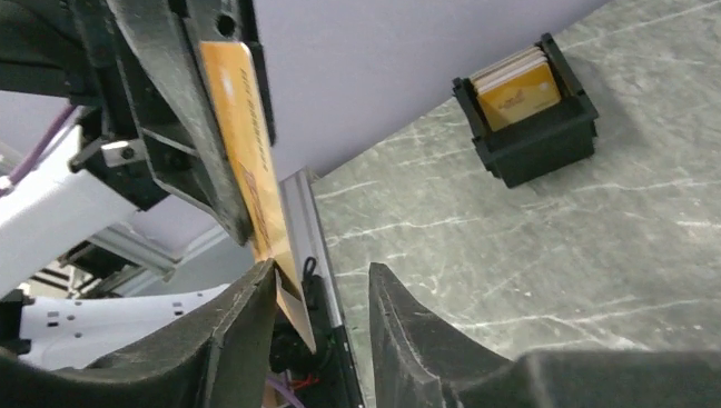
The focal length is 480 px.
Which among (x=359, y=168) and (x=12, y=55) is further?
(x=359, y=168)

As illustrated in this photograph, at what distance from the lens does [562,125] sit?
1.655ft

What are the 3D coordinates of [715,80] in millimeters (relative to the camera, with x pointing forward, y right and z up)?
(525, 376, 131)

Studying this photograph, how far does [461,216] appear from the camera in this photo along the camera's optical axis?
1.960ft

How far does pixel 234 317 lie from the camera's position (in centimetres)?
9.4

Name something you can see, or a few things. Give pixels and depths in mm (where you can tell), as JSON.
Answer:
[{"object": "card", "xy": [246, 146], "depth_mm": 151}, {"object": "black open-topped box", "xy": [526, 112]}]

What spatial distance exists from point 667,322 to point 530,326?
0.118 metres

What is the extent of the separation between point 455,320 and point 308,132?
1.158ft

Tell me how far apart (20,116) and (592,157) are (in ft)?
2.434

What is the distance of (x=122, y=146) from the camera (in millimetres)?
221

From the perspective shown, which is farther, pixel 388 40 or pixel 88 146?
pixel 388 40

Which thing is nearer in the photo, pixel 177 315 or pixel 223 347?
pixel 223 347

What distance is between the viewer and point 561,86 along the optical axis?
22.23 inches

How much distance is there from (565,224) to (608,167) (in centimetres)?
7.9

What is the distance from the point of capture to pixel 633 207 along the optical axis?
502 mm

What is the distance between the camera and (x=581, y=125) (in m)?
0.507

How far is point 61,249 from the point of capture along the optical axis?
0.324 meters

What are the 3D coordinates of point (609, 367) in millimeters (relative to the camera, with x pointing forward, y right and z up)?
(33, 17, -11)
